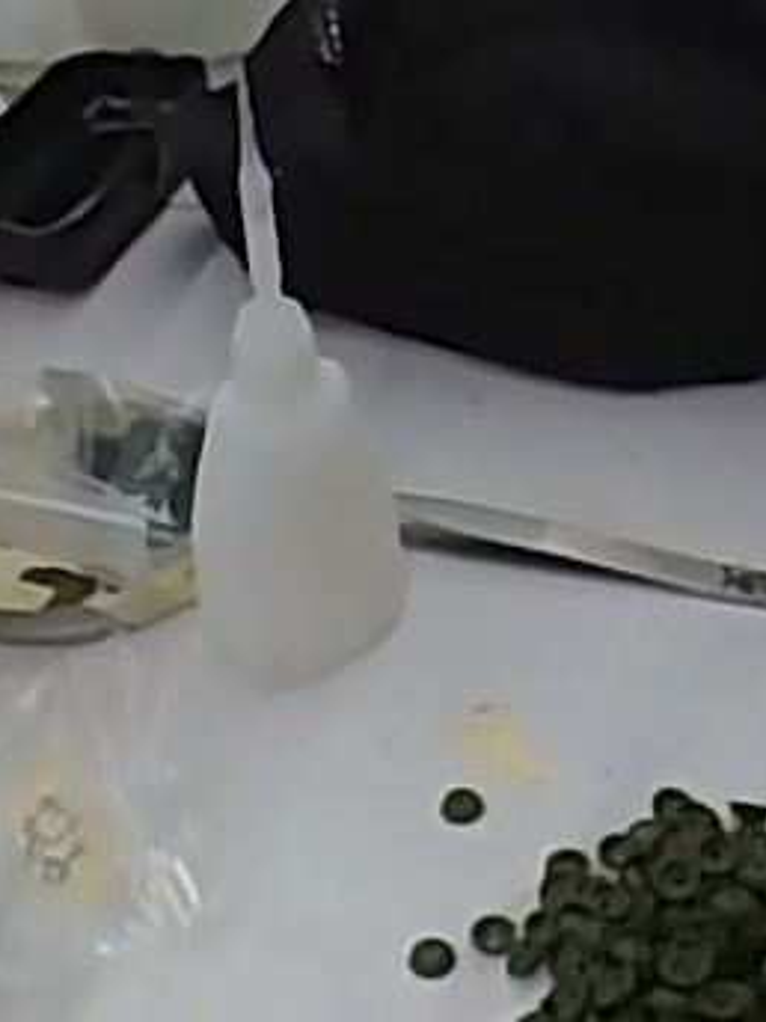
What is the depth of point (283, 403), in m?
0.363
